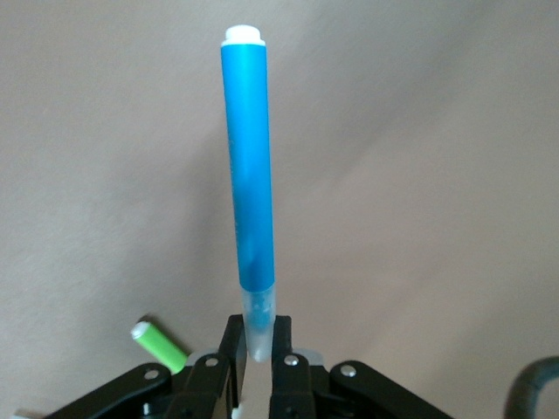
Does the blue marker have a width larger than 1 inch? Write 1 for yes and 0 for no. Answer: 0
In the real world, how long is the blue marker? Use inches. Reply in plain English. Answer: The true length of the blue marker, not its pixel size, is 5.3 inches.
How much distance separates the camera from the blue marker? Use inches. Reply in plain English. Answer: The range from the camera to the blue marker is 4.0 inches.
